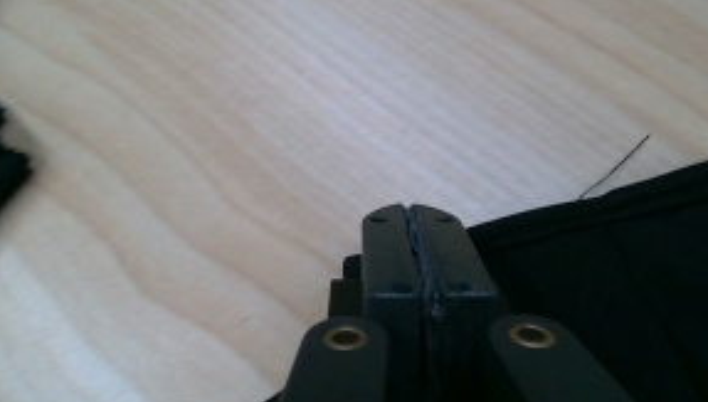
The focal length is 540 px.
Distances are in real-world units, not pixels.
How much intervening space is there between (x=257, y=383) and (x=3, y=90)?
0.359ft

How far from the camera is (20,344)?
0.118 meters

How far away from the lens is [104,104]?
143mm

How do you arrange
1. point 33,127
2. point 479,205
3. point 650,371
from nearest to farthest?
point 650,371 < point 479,205 < point 33,127

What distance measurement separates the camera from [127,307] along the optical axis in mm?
119

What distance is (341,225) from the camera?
4.82 inches

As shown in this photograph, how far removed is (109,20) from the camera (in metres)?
0.155

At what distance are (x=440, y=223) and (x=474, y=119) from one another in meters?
0.050

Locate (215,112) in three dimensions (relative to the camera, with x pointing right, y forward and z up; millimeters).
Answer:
(-35, 139, 23)

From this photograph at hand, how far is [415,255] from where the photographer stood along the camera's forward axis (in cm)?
8.2

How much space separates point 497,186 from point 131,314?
0.087 meters

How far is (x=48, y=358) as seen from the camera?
116mm

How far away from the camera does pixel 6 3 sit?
162 millimetres

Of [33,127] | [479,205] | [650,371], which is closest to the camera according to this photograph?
[650,371]

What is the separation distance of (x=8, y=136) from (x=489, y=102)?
0.125 metres

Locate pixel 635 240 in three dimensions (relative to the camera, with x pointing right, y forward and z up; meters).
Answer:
(0.051, 0.097, -0.007)

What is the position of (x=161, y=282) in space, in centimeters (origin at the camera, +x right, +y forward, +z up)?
(-4.3, 12.1, -1.8)

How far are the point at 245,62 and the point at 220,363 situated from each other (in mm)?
78

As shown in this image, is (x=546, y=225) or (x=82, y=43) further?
(x=82, y=43)

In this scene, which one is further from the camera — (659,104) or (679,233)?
(659,104)

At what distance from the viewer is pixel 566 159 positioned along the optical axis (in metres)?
0.124

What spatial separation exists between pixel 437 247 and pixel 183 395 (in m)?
0.065
